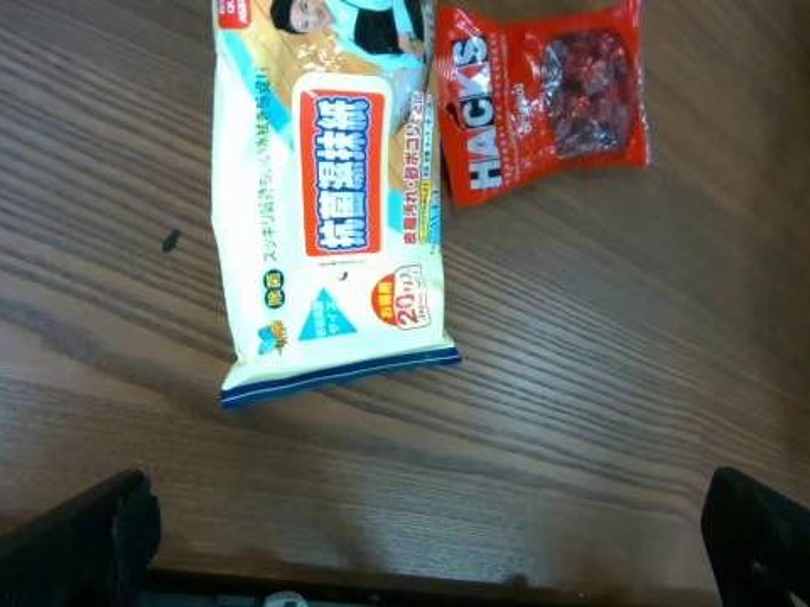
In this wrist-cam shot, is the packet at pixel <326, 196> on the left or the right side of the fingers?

left

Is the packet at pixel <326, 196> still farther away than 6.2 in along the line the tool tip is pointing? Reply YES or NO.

YES

